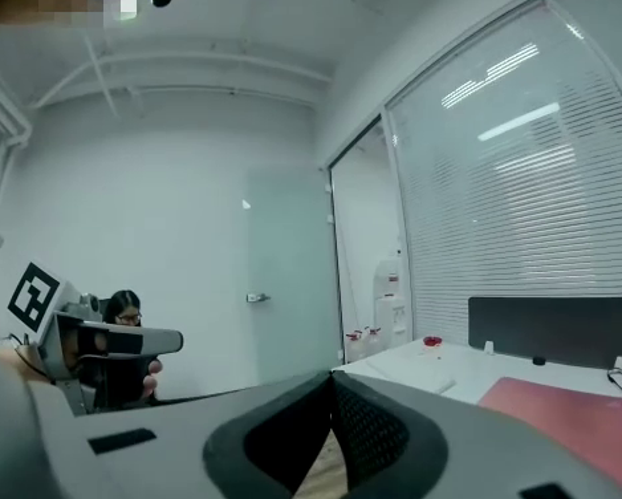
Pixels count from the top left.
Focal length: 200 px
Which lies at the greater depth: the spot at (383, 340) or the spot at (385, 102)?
The spot at (383, 340) is deeper.
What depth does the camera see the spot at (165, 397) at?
Maybe 4.6 ft.
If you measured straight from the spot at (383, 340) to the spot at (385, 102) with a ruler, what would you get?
approx 7.5 ft
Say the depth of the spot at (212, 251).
Estimated at 5.9 ft.
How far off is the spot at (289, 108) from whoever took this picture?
7.5 ft or so.
